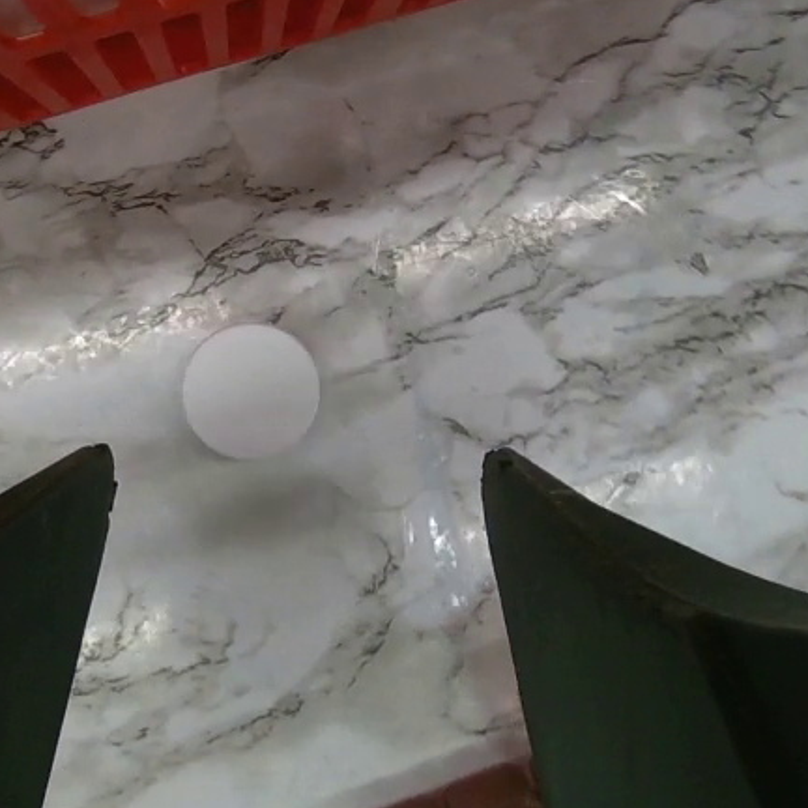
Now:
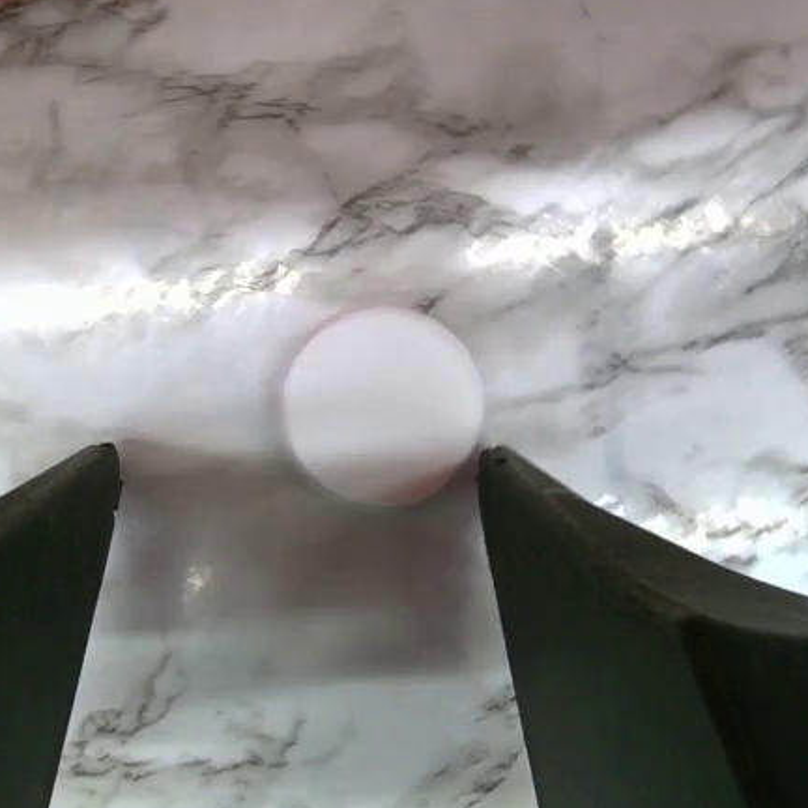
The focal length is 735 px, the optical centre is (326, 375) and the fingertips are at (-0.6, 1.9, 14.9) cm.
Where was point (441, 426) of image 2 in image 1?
[296, 398]
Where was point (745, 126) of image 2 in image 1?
[469, 168]
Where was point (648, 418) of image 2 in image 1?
[438, 372]
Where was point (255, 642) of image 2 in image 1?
[191, 574]
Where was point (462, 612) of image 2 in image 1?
[335, 527]
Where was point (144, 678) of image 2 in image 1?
[115, 615]
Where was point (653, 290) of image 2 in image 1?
[427, 286]
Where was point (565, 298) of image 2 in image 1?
[368, 300]
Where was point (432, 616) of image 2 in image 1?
[314, 532]
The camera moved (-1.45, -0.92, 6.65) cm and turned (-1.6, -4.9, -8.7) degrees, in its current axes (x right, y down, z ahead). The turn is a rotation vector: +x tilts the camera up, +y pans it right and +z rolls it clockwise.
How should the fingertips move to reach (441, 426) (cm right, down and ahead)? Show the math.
Same point in image 1: (296, 398)
Lens distortion: small
Without the rotation = (296, 398) rotated by (1.6, 4.9, 8.7) degrees = (357, 377)
Parallax in x = 357 − 441 = -84 px
Pixels from centre = 357 − 326 = 31 px
Depth = (focal length × move right − pixels from centre × move ahead) ÷ parallax = (735 × (-1.45) − 31 × 6.65) ÷ (-84) = (-1065.75 − 206.15) ÷ (-84) = -1271.9 ÷ (-84) = 15.1 cm
Right of the camera = (x − centre x) × depth ÷ focal length = (441 − 326) × 15.1 ÷ 735 = 2.4 cm
Down from the camera = (y − centre y) × depth ÷ focal length = (426 − 375) × 15.1 ÷ 735 = 1.0 cm
From the fingertips = (right, down, depth) − fingertips = (2.4, 1.0, 15.1) − (-0.6, 1.9, 14.9) = (3.0, -0.9, 0.2) cm
Between the fingers? maybe
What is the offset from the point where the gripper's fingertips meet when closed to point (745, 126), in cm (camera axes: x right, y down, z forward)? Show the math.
Same point in image 1: (469, 168)
Lens distortion: small
Without the rotation = (469, 168) rotated by (1.6, 4.9, 8.7) degrees = (569, 170)
Parallax in x = 569 − 745 = -176 px
Pixels from centre = 569 − 326 = 243 px
Depth = (focal length × move right − pixels from centre × move ahead) ÷ parallax = (735 × (-1.45) − 243 × 6.65) ÷ (-176) = (-1065.75 − 1615.95) ÷ (-176) = -2681.7 ÷ (-176) = 15.2 cm
Right of the camera = (x − centre x) × depth ÷ focal length = (745 − 326) × 15.2 ÷ 735 = 8.7 cm
Down from the camera = (y − centre y) × depth ÷ focal length = (126 − 375) × 15.2 ÷ 735 = -5.1 cm
From the fingertips = (right, down, depth) − fingertips = (8.7, -5.1, 15.2) − (-0.6, 1.9, 14.9) = (9.3, -7.0, 0.3) cm
Between the fingers? no
